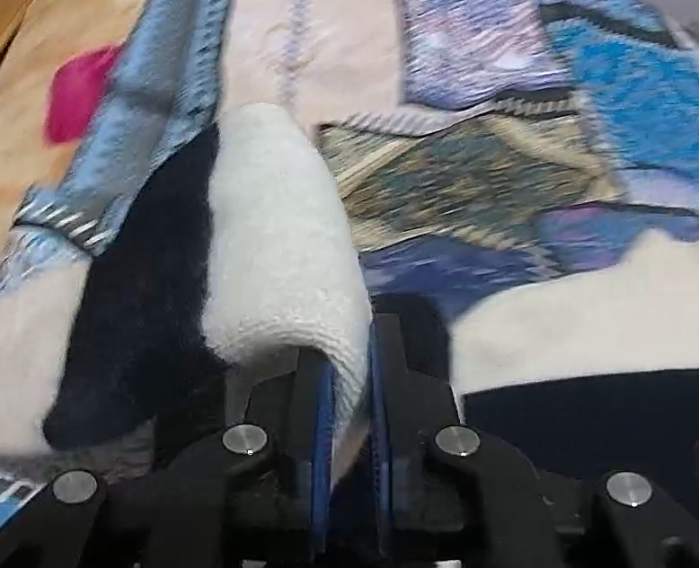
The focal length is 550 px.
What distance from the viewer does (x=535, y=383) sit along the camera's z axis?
0.820ft

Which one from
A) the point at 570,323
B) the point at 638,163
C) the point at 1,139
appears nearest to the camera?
the point at 570,323

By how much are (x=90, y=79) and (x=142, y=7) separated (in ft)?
0.320

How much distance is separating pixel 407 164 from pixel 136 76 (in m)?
0.223

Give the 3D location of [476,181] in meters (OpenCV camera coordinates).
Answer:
(0.098, -0.078, 0.412)

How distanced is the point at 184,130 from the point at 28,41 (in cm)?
20.5

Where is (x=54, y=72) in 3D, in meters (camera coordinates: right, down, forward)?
(-0.244, -0.164, 0.382)

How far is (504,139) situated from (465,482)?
16.21 inches

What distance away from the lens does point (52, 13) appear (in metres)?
0.418

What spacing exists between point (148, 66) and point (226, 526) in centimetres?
40.3

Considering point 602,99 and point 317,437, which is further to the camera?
point 602,99

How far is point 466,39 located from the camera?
19.85 inches

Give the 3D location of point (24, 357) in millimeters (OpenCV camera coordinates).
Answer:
(-111, 29, 167)

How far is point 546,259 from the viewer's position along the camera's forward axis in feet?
1.043

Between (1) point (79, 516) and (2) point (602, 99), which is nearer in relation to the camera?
(1) point (79, 516)

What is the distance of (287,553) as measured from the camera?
0.228ft

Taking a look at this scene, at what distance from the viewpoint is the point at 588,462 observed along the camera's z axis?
231 mm

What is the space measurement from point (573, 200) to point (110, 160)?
0.334m

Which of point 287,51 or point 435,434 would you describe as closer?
point 435,434

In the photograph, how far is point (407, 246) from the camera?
12.42 inches

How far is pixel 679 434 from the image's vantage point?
0.802ft

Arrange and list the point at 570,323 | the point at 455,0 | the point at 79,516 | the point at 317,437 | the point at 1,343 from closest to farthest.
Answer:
the point at 79,516, the point at 317,437, the point at 1,343, the point at 570,323, the point at 455,0

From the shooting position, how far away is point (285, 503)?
0.236ft
